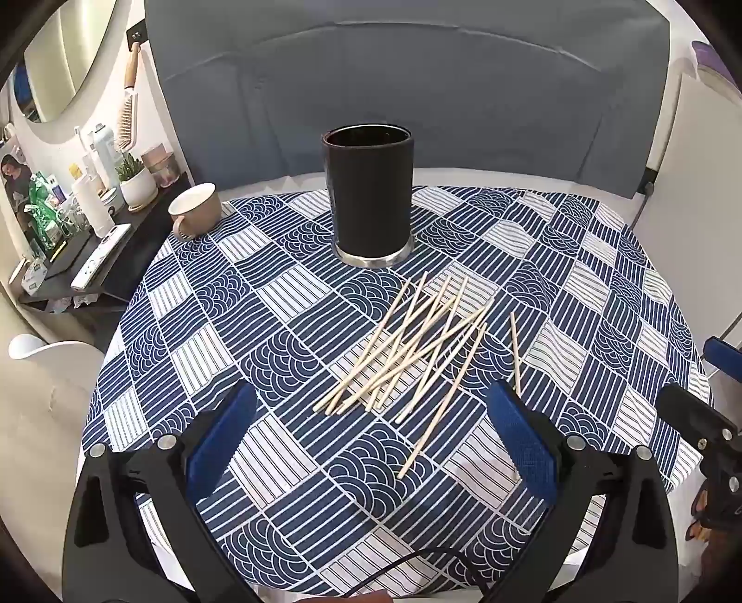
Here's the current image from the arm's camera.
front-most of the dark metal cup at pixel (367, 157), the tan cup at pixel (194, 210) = the dark metal cup
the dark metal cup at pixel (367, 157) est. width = 9.7 cm
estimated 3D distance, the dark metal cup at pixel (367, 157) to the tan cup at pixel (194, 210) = 32.2 cm
